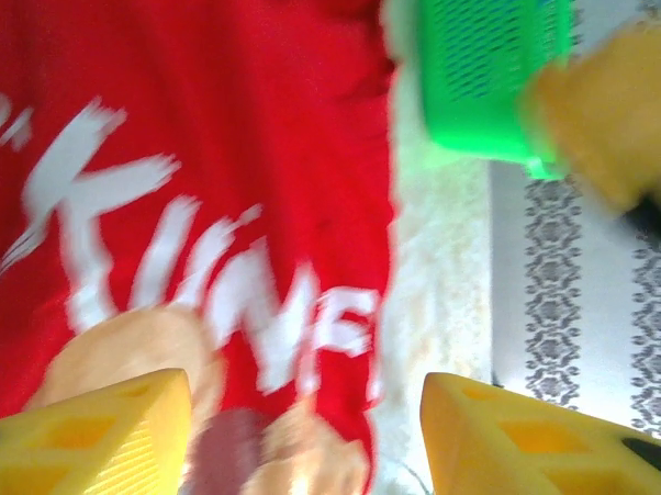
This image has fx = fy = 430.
### Would carrying the t-shirt located at (96,82) to the basket located at (493,23) move it farther from the camera or closer to the camera? Return JSON.
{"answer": "farther"}

### As seen in the frame, on which horizontal side of the t-shirt located at (96,82) are the fingertips? Return JSON.
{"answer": "right"}

### in this photo, which way does the t-shirt located at (96,82) have to slide to end up at the basket located at (493,23): right or left? Return JSON.
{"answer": "right"}

